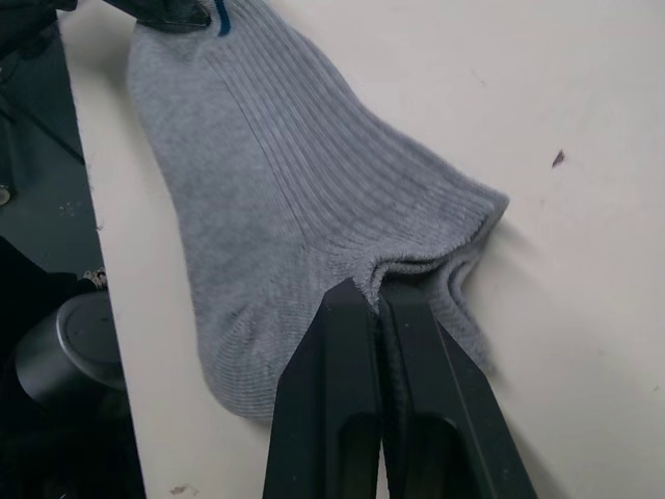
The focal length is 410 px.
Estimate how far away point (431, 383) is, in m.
0.062
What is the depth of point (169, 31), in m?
0.190
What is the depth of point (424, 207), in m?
0.115
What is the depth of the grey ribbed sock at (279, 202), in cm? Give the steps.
True span: about 9.4 cm
Edges: (180, 228), (441, 160)
Span in the image = sqrt((441 - 180)^2 + (228 - 160)^2) = 270 px
Distance = focal length * true span / span in the image = 410 * 9.4 / 270 = 14.3 cm
